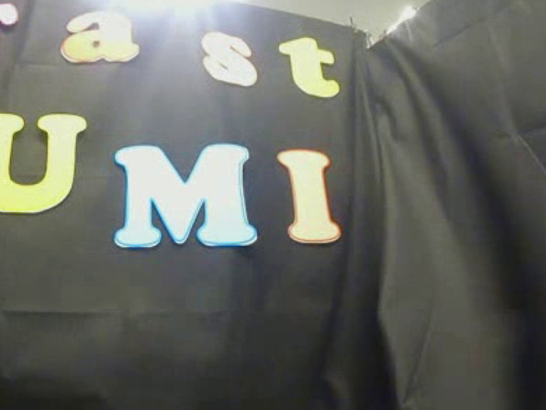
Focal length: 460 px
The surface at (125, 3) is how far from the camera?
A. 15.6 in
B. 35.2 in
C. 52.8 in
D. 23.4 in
C
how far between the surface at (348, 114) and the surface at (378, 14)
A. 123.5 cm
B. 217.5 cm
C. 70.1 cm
B
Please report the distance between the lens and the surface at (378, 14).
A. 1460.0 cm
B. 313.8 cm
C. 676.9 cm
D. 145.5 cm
B
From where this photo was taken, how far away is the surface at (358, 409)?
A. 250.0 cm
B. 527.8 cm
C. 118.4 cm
C
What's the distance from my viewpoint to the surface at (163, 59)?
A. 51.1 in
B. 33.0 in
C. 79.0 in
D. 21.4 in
A
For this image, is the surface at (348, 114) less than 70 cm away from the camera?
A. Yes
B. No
B
